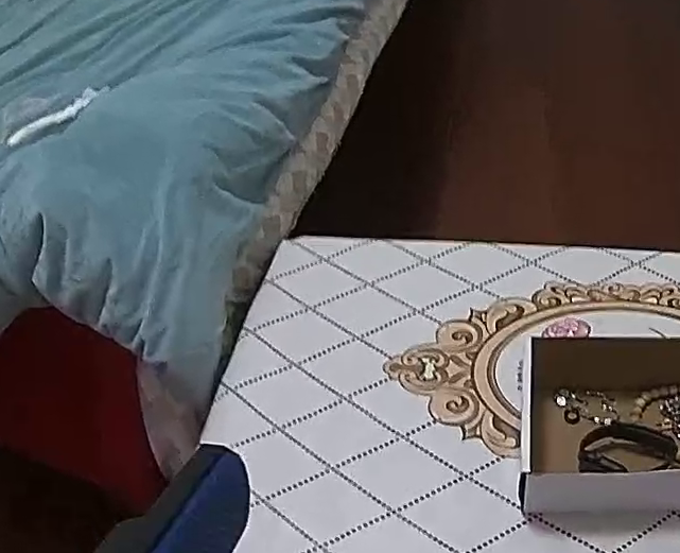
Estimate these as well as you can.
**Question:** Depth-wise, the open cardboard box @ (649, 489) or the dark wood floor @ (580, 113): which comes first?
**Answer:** the open cardboard box

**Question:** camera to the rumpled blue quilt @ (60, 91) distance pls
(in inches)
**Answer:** ~34.8 inches

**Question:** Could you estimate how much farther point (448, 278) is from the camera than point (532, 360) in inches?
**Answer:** ~6.8 inches

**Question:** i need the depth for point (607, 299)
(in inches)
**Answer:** ~23.1 inches

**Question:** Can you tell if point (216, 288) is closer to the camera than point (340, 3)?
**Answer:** yes

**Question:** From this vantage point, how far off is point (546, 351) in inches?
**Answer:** ~19.5 inches

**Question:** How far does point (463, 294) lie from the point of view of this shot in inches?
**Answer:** ~24.6 inches

